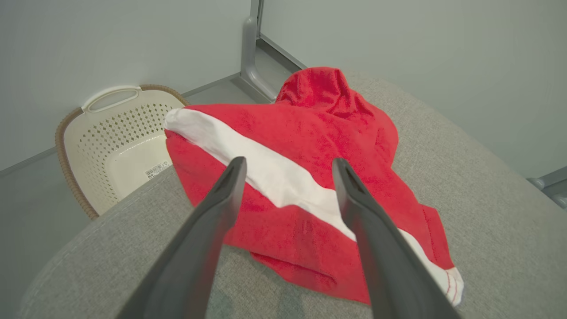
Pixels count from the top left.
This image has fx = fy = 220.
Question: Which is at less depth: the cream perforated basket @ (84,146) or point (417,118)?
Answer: point (417,118)

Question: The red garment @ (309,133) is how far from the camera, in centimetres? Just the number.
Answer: 18.1

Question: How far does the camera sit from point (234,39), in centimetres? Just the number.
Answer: 58.1

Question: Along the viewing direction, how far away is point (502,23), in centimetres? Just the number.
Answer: 40.4

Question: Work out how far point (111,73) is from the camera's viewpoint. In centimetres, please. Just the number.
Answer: 43.6

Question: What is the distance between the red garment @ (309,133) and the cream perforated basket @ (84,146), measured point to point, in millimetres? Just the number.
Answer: 498

